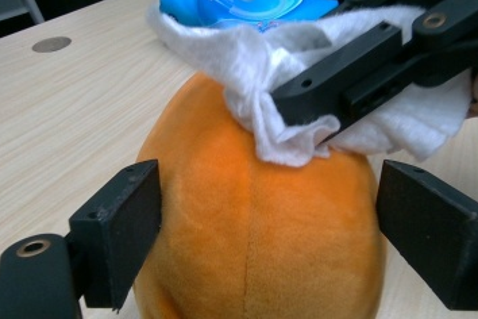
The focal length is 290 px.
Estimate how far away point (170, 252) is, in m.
0.081
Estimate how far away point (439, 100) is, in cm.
9.0
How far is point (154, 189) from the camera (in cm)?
8.3
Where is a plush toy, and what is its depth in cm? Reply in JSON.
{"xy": [268, 252], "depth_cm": 7.4}
